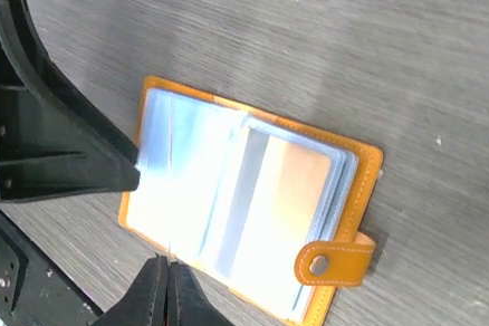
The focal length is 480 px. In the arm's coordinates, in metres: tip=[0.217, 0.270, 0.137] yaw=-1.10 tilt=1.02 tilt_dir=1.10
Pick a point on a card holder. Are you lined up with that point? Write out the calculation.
Card holder: at (247, 203)
Spot straight below the gripper: (334, 230)
Offset right in the image ≈ -0.049 m
Offset up in the image ≈ 0.009 m
Image right, in the arm's axes = (cos(yaw), sin(yaw)) = (cos(-1.10), sin(-1.10)) = (0.454, -0.891)
Image up, in the arm's axes = (-sin(yaw), cos(yaw)) = (0.891, 0.454)
Move = offset right × image right + offset up × image up = -0.049 × (0.454, -0.891) + 0.009 × (0.891, 0.454) = (-0.014, 0.048) m
New position = tip + move = (0.217, 0.270) + (-0.014, 0.048) = (0.203, 0.318) m
Length of the move = √((-0.014)² + 0.048²) = 0.050 m
Lined up (within 0.02 m)? 0.050 ≥ 0.02, so no
